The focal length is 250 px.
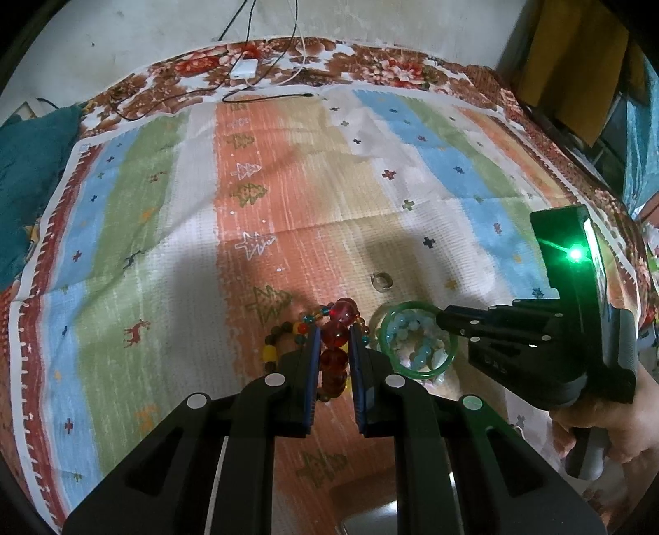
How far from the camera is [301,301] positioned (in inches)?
9.04

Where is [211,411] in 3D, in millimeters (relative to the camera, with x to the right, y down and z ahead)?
(-37, 42, 61)

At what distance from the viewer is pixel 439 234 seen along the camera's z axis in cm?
29.1

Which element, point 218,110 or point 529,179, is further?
point 529,179

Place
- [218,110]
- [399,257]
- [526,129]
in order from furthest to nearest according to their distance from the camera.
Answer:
[526,129] > [218,110] > [399,257]

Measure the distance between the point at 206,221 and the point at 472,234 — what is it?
327 millimetres

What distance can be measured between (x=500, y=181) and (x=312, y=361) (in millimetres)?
494

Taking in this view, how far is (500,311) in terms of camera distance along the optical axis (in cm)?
17.6

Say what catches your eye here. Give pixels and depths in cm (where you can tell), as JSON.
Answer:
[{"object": "dark teal cushion", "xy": [29, 173]}, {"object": "red floral cloth", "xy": [371, 62], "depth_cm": 59.5}, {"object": "wide striped woven cloth", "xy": [288, 198], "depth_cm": 29.1}]

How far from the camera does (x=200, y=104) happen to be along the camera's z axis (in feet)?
1.347

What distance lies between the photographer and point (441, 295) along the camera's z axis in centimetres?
25.1

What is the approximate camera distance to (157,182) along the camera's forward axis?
283 mm

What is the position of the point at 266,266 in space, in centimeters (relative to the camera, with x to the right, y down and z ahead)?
(-6.7, -0.6, 24.3)

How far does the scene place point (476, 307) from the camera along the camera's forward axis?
0.249 metres

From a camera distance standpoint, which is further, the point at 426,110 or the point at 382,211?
the point at 426,110

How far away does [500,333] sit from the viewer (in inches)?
5.51

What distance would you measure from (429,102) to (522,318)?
0.654m

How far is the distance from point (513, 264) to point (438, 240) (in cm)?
12.7
